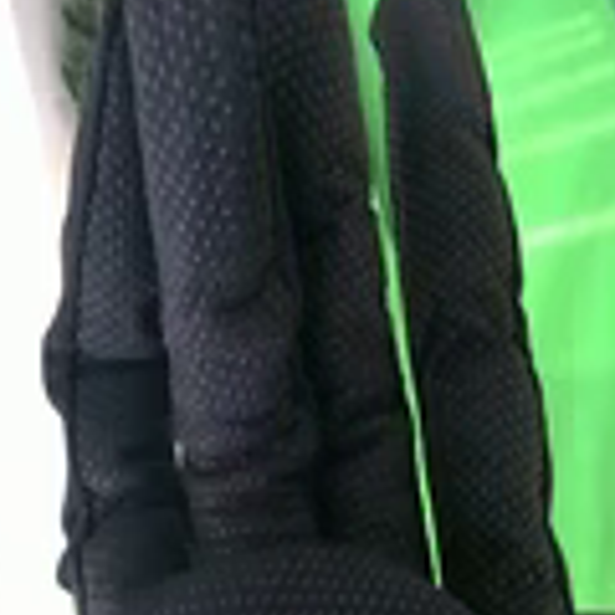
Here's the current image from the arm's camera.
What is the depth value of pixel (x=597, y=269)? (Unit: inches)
Approximately 50 inches.
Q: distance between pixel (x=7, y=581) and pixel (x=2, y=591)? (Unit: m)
Straight line: 0.05 meters.
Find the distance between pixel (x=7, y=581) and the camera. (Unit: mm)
2639 millimeters.
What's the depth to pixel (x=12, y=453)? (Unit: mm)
2492 millimeters.
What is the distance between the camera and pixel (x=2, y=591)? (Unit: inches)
105 inches or so.
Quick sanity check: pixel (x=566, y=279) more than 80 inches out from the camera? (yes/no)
No
